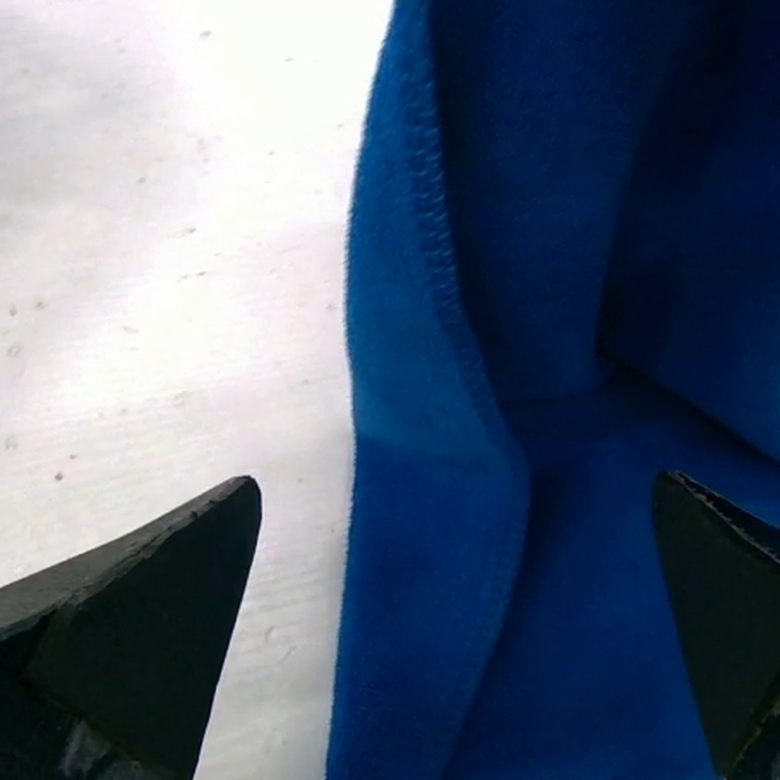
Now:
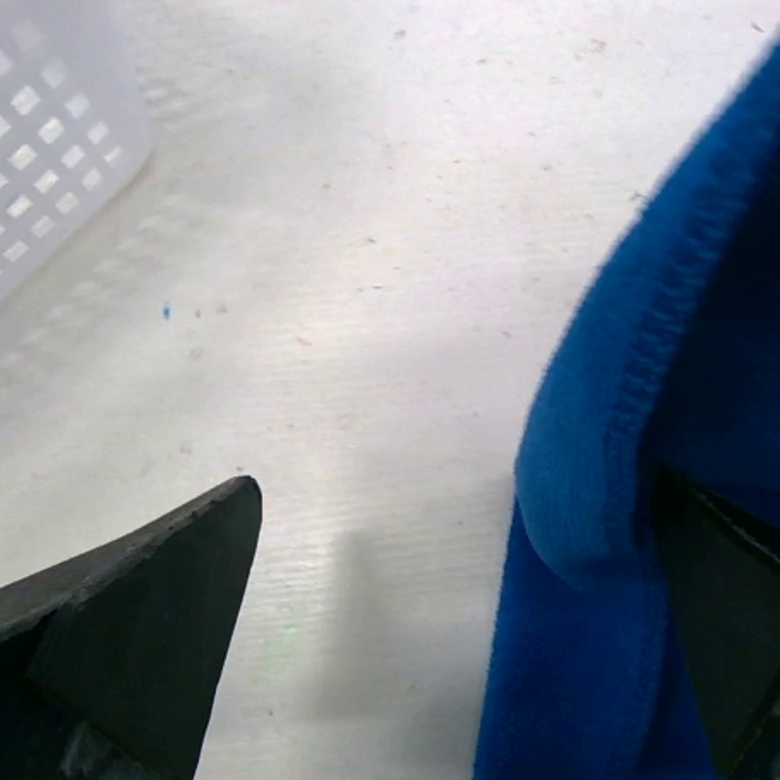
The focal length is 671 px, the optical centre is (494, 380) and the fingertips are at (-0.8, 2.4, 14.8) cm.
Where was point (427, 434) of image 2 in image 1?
[262, 404]
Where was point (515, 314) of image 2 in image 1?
[336, 288]
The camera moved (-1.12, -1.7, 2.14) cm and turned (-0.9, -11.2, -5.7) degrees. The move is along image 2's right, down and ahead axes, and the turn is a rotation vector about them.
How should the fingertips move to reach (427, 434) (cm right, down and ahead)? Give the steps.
Same point in image 1: (262, 404)
Lens distortion: small
With the camera's turn undone = (262, 404) rotated by (0.9, 11.2, 5.7) degrees = (400, 377)
Parallax in y = 377 - 434 = -57 px
Pixels from centre = 377 - 380 = -3 px
Depth = (focal length * move down - pixels from centre * move ahead) / parallax = (671 * (-1.7) - (-3) * 2.14) / (-57) = (-1140.7 - (-6.42)) / (-57) = -1134.28 / (-57) = 19.9 cm
Right of the camera = (x - centre x) * depth / focal length = (427 - 494) * 19.9 / 671 = -2.0 cm
Down from the camera = (y - centre y) * depth / focal length = (434 - 380) * 19.9 / 671 = 1.6 cm
From the fingertips = (right, down, depth) - fingertips = (-2.0, 1.6, 19.9) - (-0.8, 2.4, 14.8) = (-1.2, -0.8, 5.1) cm
Between the fingers? no
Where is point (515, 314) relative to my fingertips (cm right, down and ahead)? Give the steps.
Same point in image 1: (336, 288)
Lens distortion: small
With the camera's turn undone = (336, 288) rotated by (0.9, 11.2, 5.7) degrees = (480, 271)
Parallax in y = 271 - 314 = -43 px
Pixels from centre = 271 - 380 = -109 px
Depth = (focal length * move down - pixels from centre * move ahead) / parallax = (671 * (-1.7) - (-109) * 2.14) / (-43) = (-1140.7 - (-233.26)) / (-43) = -907.44 / (-43) = 21.1 cm
Right of the camera = (x - centre x) * depth / focal length = (515 - 494) * 21.1 / 671 = 0.7 cm
Down from the camera = (y - centre y) * depth / focal length = (314 - 380) * 21.1 / 671 = -2.1 cm
From the fingertips = (right, down, depth) - fingertips = (0.7, -2.1, 21.1) - (-0.8, 2.4, 14.8) = (1.5, -4.5, 6.3) cm
Between the fingers? no
